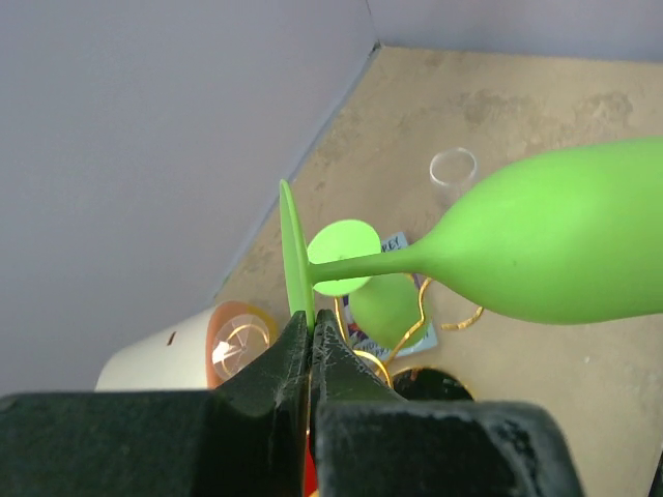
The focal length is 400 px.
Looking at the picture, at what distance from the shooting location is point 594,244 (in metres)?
0.140

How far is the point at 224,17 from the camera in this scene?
0.666 m

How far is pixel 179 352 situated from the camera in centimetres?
44.8

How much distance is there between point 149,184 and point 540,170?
62.9cm

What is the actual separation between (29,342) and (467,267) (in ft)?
2.158

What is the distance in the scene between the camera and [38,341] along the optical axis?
58.2 cm

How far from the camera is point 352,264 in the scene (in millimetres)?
161

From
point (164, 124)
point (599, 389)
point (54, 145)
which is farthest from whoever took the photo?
point (164, 124)

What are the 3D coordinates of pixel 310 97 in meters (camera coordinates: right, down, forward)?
(-0.058, -0.336, 0.875)

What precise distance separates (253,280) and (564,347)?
0.533 meters

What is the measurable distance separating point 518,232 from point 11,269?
2.078ft

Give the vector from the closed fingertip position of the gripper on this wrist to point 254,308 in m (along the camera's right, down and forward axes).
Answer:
(-0.107, 0.053, 0.415)

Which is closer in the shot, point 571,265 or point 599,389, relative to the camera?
point 571,265

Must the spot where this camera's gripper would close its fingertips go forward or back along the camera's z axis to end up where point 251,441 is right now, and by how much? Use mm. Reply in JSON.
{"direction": "back", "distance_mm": 102}

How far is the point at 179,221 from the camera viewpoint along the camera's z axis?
711mm

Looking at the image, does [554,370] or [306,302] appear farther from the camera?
[554,370]

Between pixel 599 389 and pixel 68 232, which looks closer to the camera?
pixel 599 389

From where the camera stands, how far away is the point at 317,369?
0.091 meters

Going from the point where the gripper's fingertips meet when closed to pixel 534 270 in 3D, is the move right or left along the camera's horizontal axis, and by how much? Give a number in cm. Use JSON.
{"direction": "right", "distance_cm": 8.1}

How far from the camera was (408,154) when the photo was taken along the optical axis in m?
0.780

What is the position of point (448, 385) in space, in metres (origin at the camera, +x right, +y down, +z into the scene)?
(0.151, 0.182, 0.546)

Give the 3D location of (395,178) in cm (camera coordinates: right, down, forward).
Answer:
(11.1, -13.9, 76.7)

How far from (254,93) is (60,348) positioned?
1.775 feet

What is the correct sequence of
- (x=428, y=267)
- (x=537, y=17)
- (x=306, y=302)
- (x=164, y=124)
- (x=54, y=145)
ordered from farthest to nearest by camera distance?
1. (x=537, y=17)
2. (x=164, y=124)
3. (x=54, y=145)
4. (x=428, y=267)
5. (x=306, y=302)

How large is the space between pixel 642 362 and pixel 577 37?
0.580 m

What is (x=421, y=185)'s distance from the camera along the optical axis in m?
0.737

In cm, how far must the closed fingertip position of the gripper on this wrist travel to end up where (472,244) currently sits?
6.8
